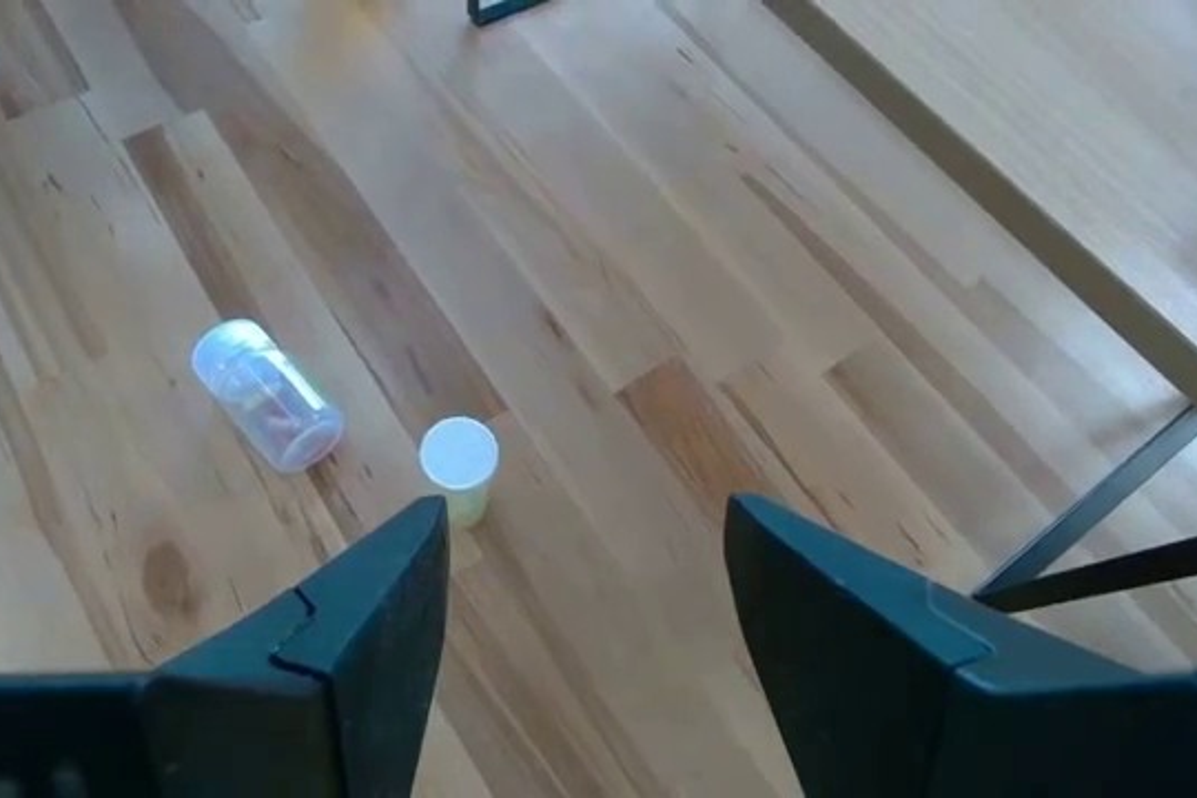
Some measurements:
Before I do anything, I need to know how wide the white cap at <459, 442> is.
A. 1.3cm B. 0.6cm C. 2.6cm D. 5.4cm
C
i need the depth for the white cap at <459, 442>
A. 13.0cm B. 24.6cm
B
